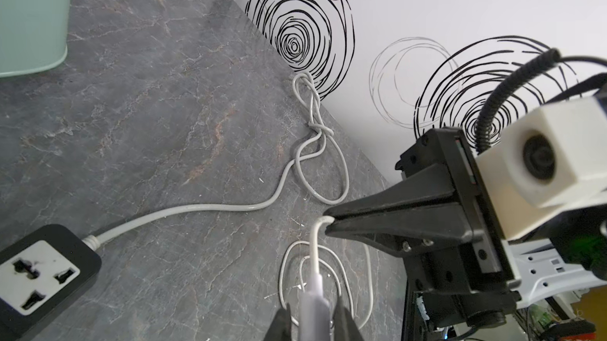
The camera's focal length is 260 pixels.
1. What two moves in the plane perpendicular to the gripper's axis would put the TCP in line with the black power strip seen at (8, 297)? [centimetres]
left: 18.6; down: 4.9
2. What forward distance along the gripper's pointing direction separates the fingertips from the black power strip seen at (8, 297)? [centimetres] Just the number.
4.8
